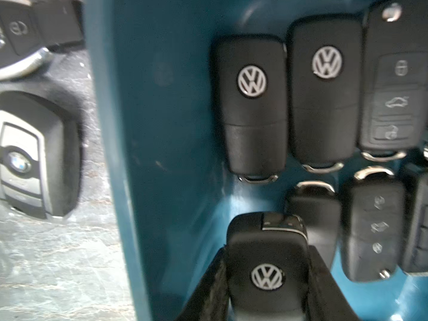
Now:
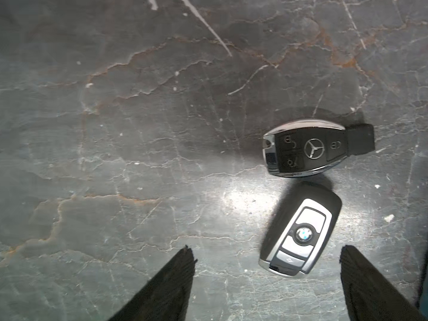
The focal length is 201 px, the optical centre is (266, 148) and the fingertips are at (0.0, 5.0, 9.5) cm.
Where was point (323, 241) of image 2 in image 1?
[50, 173]
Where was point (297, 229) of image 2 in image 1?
[6, 154]
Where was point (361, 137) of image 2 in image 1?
[57, 17]
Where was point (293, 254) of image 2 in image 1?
[21, 190]
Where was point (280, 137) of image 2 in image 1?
out of view
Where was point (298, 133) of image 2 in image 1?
out of view
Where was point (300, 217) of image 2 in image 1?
[3, 138]
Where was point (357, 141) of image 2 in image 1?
[55, 25]
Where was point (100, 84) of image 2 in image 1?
out of view
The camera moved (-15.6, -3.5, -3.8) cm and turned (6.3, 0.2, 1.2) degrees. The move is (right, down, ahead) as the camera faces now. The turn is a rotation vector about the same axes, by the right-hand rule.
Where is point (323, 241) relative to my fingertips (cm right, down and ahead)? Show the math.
In image 1: (50, 173)
Lens distortion: small
Corrected for the turn = (50, 173) rotated by (-6.3, -0.2, -1.2) degrees = (45, 201)
Disparity in x = 45 - 323 = -278 px
Pixels from centre = 45 - 266 = -221 px
Depth = (focal length · move right - pixels from centre · move ahead) / disparity = (201 · (-15.6) - (-221) · (-3.8)) / (-278) = (-3135.6 - 839.8) / (-278) = -3975.4 / (-278) = 14.3 cm
Right of the camera ≈ 4.0 cm
Down from the camera ≈ 6.3 cm
From the fingertips = (right, down, depth) - fingertips = (4.0, 6.3, 14.3) - (0.0, 5.0, 9.5) = (4.0, 1.3, 4.8) cm
Between the fingers? no
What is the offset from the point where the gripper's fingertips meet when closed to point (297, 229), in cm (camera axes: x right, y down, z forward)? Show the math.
In image 1: (6, 154)
Lens distortion: small
Corrected for the turn = (6, 154) rotated by (-6.3, -0.2, -1.2) degrees = (2, 182)
Disparity in x = 2 - 297 = -295 px
Pixels from centre = 2 - 266 = -264 px
Depth = (focal length · move right - pixels from centre · move ahead) / disparity = (201 · (-15.6) - (-264) · (-3.8)) / (-295) = (-3135.6 - 1003.2) / (-295) = -4138.8 / (-295) = 14.0 cm
Right of the camera ≈ 2.1 cm
Down from the camera ≈ 5.3 cm
From the fingertips = (right, down, depth) - fingertips = (2.1, 5.3, 14.0) - (0.0, 5.0, 9.5) = (2.1, 0.3, 4.5) cm
Between the fingers? no
